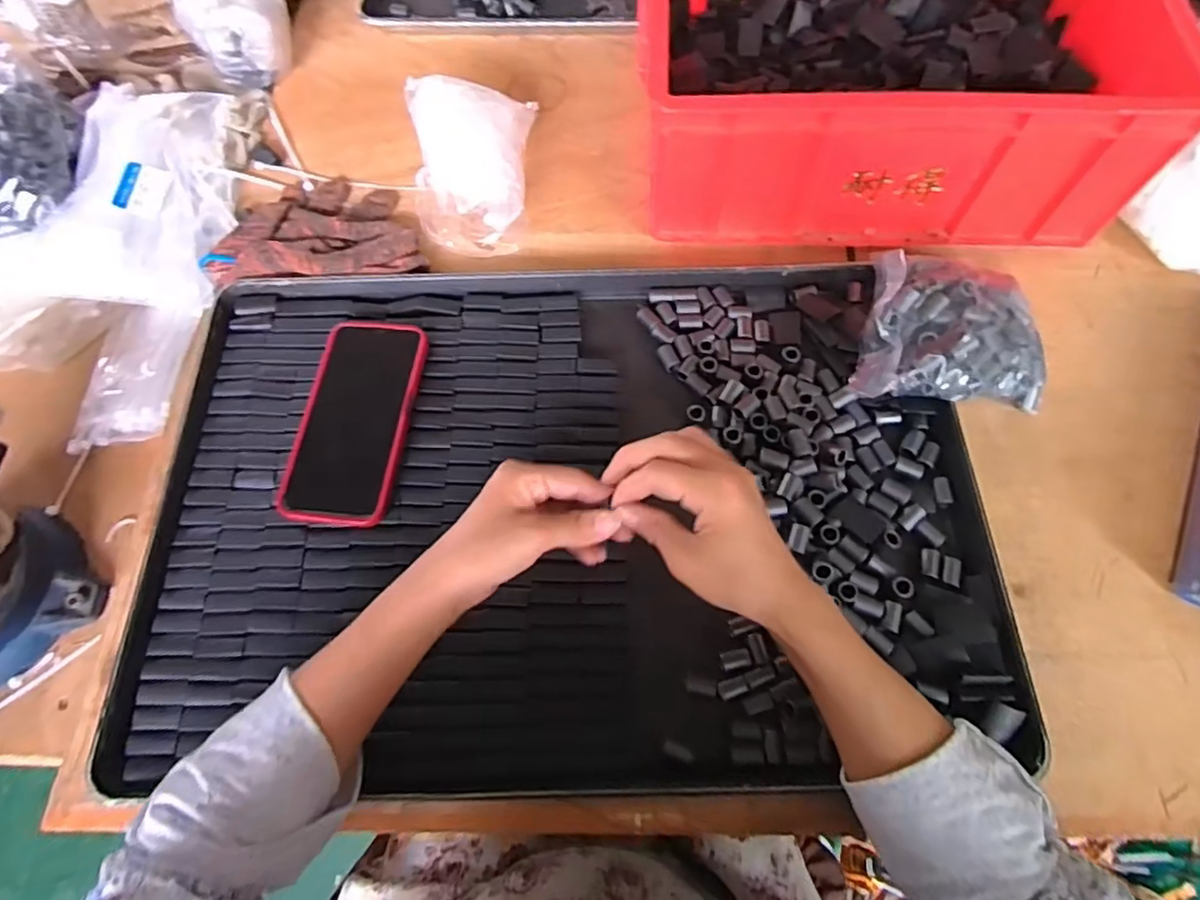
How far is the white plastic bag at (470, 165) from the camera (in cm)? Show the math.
Edge pixels: (470, 81), (471, 256)
Physical size ≈ 16.0 cm
Size in pixels = sqrt((471 - 470)^2 + (256 - 81)^2) = 175 px
Focal length ≈ 630 px
Distance = focal length * physical size / size in pixels = 630 * 16.0 / 175 = 57.6 cm
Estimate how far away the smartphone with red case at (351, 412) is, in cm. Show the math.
Edge pixels: (377, 321), (323, 525)
Physical size ≈ 16.4 cm
Size in pixels = sqrt((377 - 323)^2 + (525 - 321)^2) = 211 px
Distance = focal length * physical size / size in pixels = 630 * 16.4 / 211 = 49.0 cm
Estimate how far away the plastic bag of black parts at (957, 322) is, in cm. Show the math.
Edge pixels: (848, 379), (1045, 379)
Physical size ≈ 15.5 cm
Size in pixels = 1045 - 848 = 197 px
Distance = focal length * physical size / size in pixels = 630 * 15.5 / 197 = 49.6 cm
